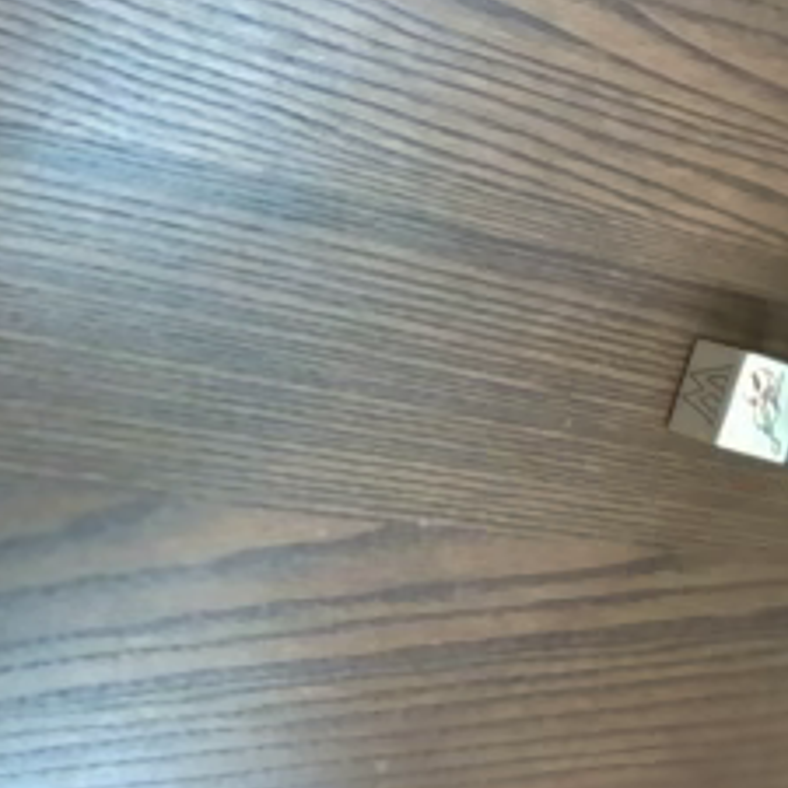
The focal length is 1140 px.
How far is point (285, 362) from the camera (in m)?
0.32
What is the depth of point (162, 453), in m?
0.31
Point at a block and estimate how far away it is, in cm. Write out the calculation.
Location: (740, 408)
Edges: (727, 445), (757, 355)
Apparent size = √((757 - 727)² + (445 - 355)²) = 95 px
Real size ≈ 2.9 cm
Depth = focal length · real size / apparent size = 1140 · 2.9 / 95 = 34.8 cm
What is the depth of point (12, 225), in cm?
28.1
